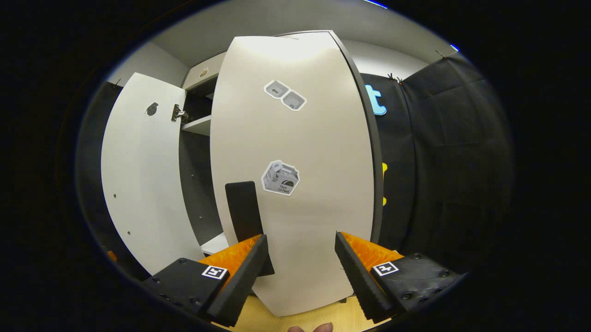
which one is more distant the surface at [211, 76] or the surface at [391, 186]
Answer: The surface at [391, 186], it's more distant.
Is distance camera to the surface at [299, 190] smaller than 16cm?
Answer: no
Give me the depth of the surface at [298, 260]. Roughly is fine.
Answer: That's 25cm.
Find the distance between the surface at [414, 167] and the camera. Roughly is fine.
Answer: It's about 78cm away.
